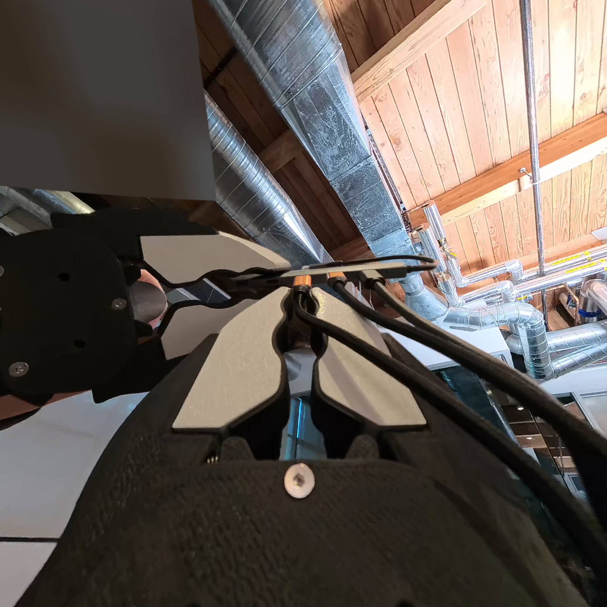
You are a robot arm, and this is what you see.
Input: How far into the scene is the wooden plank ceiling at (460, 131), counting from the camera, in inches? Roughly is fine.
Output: 80 in
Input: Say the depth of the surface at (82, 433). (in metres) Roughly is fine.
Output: 2.27 m
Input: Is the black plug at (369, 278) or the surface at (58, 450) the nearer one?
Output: The black plug at (369, 278)
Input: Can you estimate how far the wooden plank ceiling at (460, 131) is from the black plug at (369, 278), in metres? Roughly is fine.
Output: 2.61 m
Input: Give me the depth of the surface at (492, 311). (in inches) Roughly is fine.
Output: 97 in
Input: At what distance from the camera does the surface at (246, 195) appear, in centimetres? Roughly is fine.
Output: 180 cm
